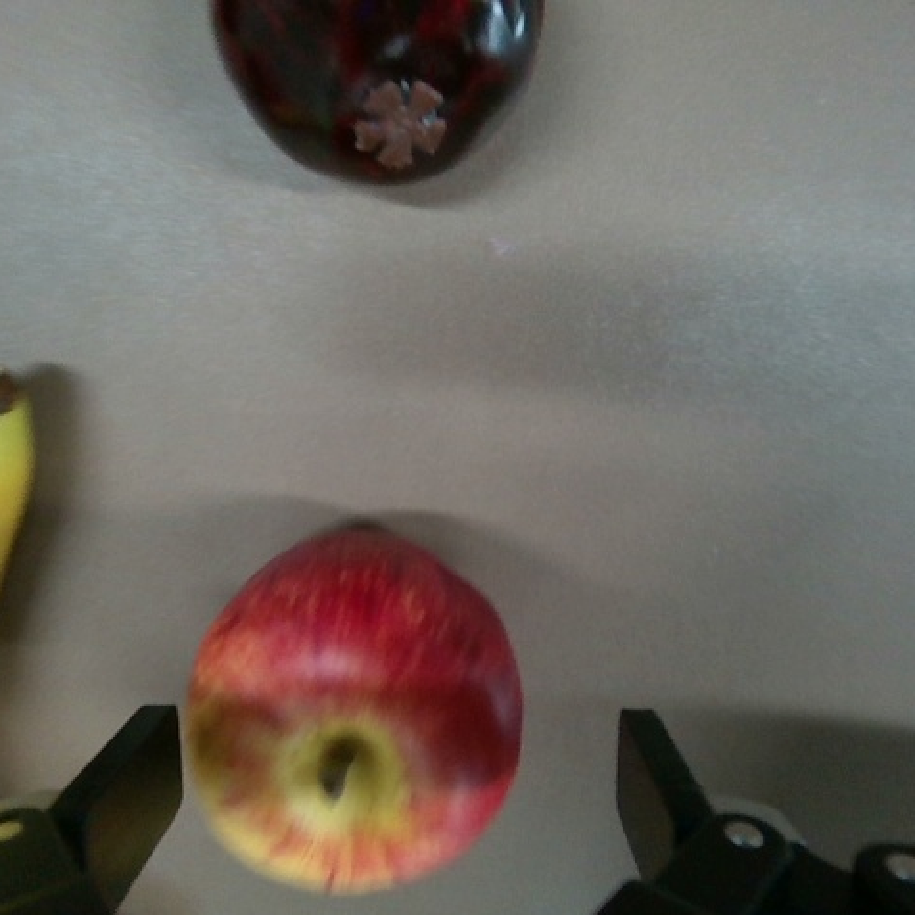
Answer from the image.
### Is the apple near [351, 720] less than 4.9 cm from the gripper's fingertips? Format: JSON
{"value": true}

